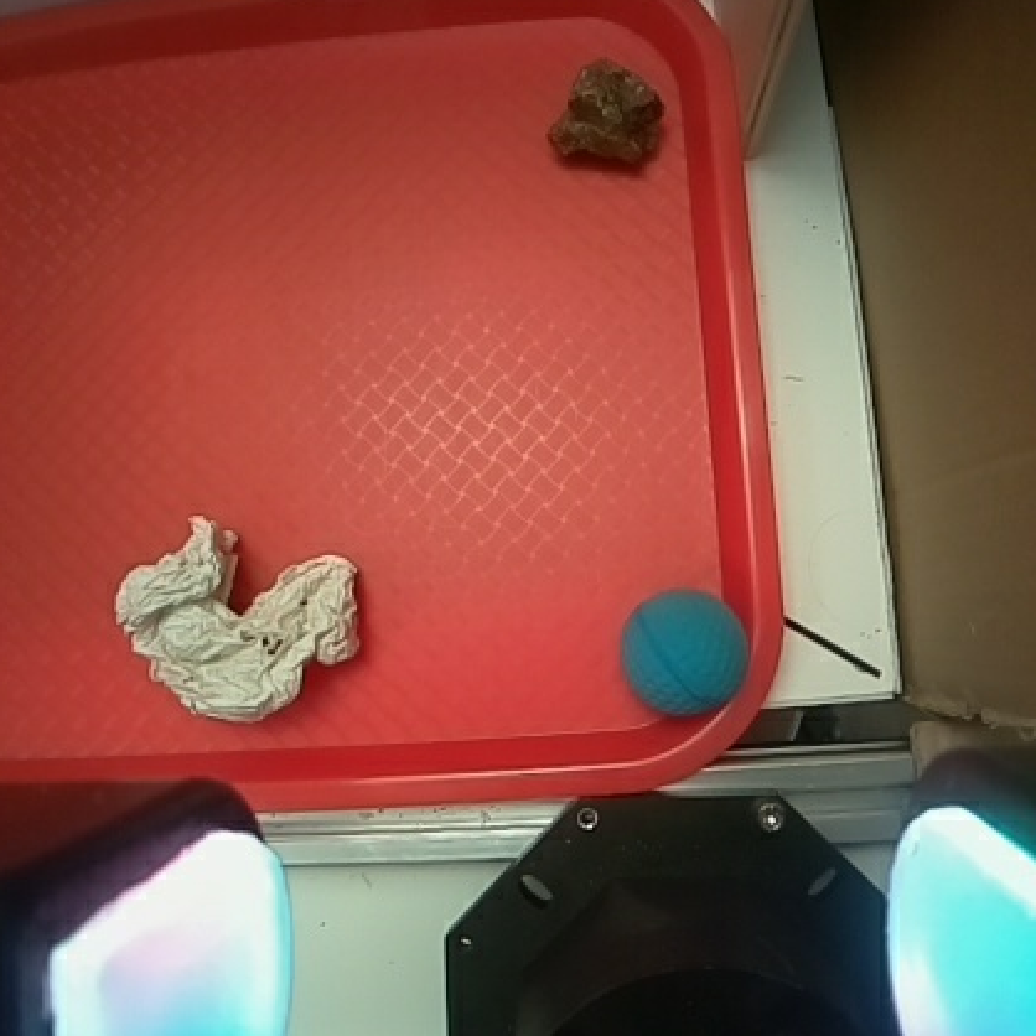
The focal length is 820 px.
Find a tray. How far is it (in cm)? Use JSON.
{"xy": [717, 373], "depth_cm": 29.1}
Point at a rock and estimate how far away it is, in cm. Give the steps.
Position in the image: (608, 112)
Opposite edges: (567, 100), (658, 145)
Apparent span = √((658 − 567)² + (145 − 100)²) = 102 px
Physical span ≈ 3.7 cm
Distance from the camera = focal length × physical span / apparent span = 820 × 3.7 / 102 = 29.7 cm
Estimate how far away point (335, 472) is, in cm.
29.5
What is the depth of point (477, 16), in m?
0.31
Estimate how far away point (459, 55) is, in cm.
31.0
